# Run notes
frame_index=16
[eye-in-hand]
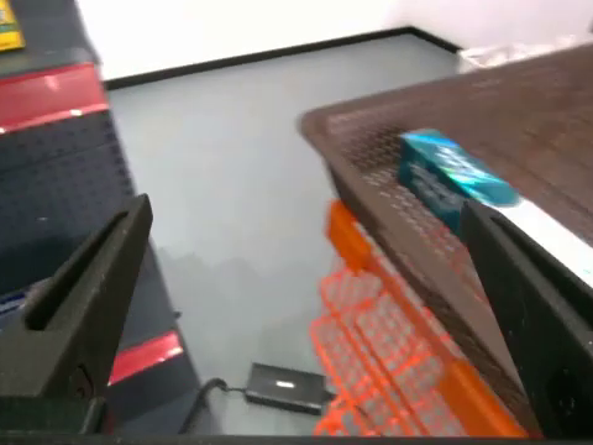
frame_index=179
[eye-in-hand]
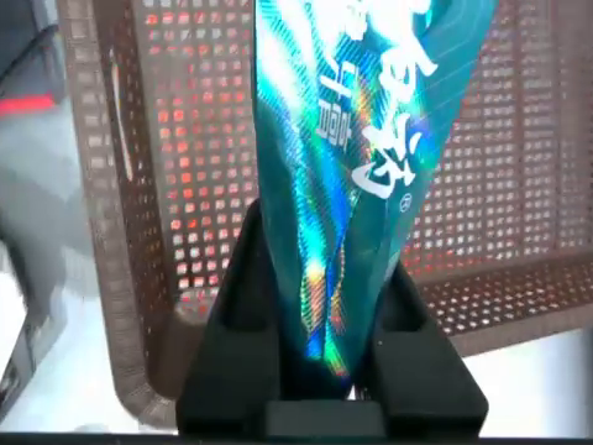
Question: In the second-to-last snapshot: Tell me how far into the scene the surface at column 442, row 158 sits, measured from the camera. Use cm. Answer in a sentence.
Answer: From where the picture was taken, the surface at column 442, row 158 is about 42 centimeters away.

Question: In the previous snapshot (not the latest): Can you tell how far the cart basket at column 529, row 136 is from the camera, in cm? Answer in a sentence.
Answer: The z-distance from the camera to the cart basket at column 529, row 136 is 51 centimeters.

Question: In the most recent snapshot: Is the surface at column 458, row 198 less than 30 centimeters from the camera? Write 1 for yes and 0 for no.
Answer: 0

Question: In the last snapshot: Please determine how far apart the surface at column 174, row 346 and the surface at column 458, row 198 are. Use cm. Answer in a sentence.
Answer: The real-world distance between the surface at column 174, row 346 and the surface at column 458, row 198 is approximately 26 centimeters.

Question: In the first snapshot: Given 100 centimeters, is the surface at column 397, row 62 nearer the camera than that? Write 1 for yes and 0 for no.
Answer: 0

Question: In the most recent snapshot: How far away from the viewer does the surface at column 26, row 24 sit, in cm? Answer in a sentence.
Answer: From the lens, the surface at column 26, row 24 is about 78 centimeters away.

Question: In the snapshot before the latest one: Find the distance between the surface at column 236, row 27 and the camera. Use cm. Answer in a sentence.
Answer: The surface at column 236, row 27 is at a depth of 244 centimeters.

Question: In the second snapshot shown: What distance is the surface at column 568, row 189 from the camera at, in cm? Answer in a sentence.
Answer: Along the camera's viewing axis, the surface at column 568, row 189 is 39 centimeters out.

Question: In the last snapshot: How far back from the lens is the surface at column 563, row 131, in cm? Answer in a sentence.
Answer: In camera coordinates, the surface at column 563, row 131 has a depth of 39 centimeters.

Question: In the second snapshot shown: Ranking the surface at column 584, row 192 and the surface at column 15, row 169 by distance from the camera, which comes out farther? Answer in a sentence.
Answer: When the surface at column 584, row 192 and the surface at column 15, row 169 are compared by camera distance, the farther is the surface at column 15, row 169.

